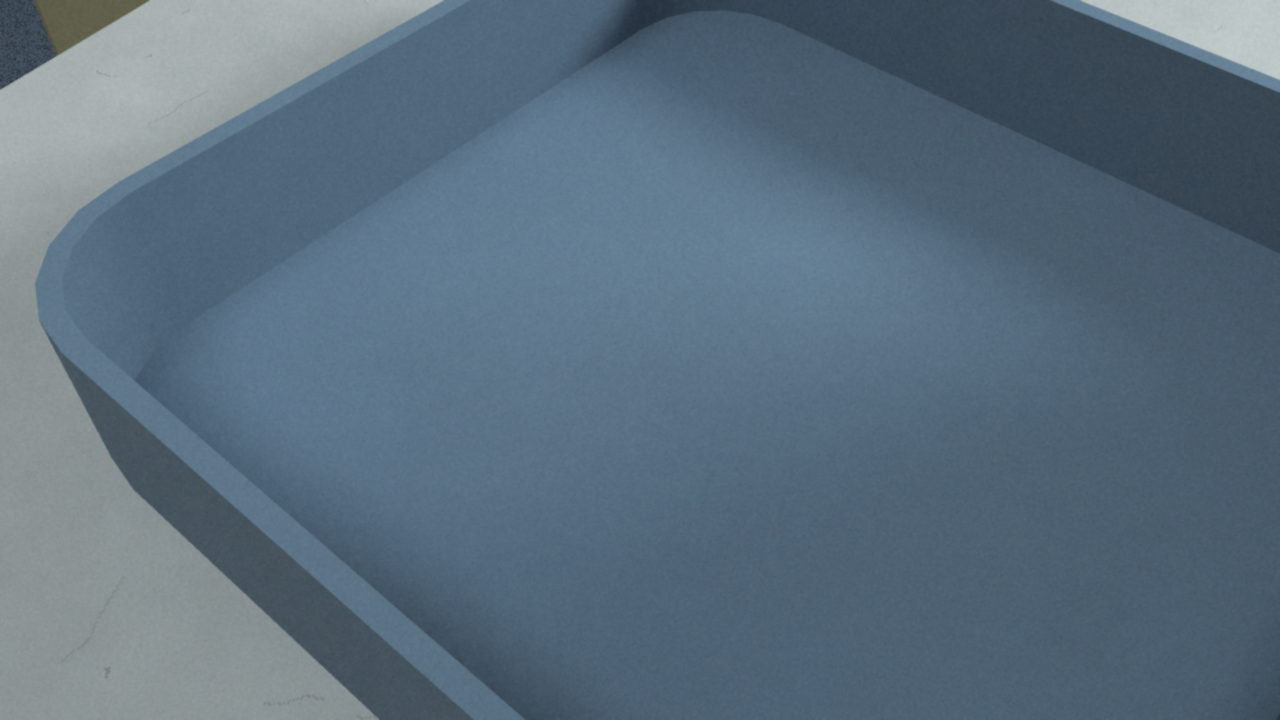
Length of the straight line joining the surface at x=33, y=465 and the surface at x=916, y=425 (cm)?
24.3
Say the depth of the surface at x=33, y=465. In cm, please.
33.0
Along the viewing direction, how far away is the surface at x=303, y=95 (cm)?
35.1
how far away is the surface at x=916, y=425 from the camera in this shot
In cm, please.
33.7
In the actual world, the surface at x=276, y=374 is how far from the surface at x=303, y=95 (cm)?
8.1
